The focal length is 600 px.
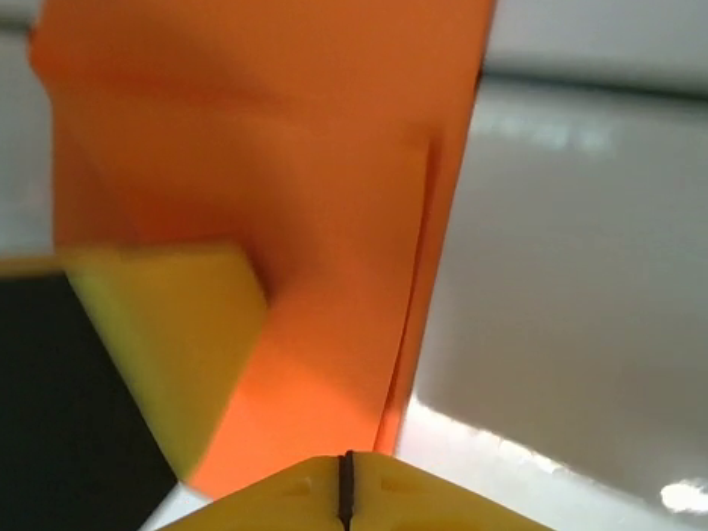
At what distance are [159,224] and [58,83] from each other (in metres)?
0.04

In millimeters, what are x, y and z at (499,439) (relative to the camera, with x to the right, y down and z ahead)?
(25, 30, 103)

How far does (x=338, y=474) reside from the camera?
81 millimetres

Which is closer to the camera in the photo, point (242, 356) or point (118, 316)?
point (118, 316)

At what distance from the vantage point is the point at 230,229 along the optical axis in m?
0.12

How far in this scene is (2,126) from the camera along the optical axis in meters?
0.14

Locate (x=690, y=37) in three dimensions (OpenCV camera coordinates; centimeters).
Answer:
(4.3, -2.9, 7.7)

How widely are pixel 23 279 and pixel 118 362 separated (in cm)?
1.7

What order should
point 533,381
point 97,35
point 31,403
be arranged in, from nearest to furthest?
point 31,403 → point 533,381 → point 97,35

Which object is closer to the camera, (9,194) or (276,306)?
(276,306)

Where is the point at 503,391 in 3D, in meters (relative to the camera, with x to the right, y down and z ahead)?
(0.025, 0.021, 0.101)

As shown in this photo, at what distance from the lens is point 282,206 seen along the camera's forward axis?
0.11 meters

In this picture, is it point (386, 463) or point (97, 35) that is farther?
point (97, 35)

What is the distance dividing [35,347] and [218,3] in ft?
0.22

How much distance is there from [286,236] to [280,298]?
0.01m

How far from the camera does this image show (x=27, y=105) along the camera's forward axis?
0.447 feet

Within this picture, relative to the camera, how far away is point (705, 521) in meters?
0.09

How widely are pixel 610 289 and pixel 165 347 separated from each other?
0.07 m

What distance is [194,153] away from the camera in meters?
0.12

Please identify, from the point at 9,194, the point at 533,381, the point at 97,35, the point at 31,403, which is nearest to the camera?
the point at 31,403

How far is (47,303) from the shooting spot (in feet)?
0.25

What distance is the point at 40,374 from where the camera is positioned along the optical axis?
0.08m

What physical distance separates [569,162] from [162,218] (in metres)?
0.08
